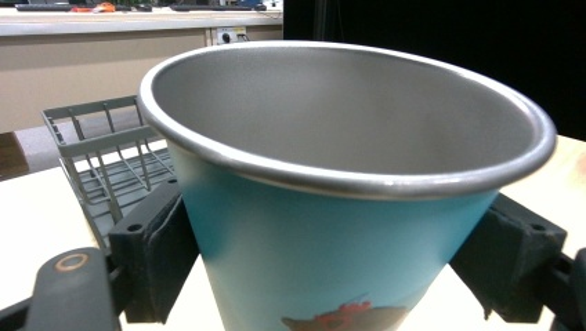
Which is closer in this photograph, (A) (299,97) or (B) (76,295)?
(B) (76,295)

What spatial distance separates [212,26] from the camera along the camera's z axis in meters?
1.49

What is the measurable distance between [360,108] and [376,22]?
131.6cm

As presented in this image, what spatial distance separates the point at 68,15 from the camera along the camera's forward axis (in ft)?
4.04

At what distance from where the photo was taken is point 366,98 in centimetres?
11.6

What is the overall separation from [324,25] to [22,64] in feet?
4.09

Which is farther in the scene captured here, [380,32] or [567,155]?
[380,32]

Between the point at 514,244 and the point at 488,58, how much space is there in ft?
3.59

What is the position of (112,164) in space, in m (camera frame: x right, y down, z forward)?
(-0.191, -0.001, 0.316)

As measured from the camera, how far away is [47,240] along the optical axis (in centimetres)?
26.1

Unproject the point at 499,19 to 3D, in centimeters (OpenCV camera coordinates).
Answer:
(61.9, -43.8, 89.1)

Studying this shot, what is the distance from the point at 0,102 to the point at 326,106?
1577mm

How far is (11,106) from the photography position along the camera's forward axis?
119.4cm

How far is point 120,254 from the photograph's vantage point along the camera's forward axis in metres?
0.07

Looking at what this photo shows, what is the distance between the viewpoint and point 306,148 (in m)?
0.13

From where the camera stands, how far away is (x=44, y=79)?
3.982 feet

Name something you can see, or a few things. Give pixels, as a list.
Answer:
- cup [321, 233]

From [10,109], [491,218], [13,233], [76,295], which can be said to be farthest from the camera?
[10,109]
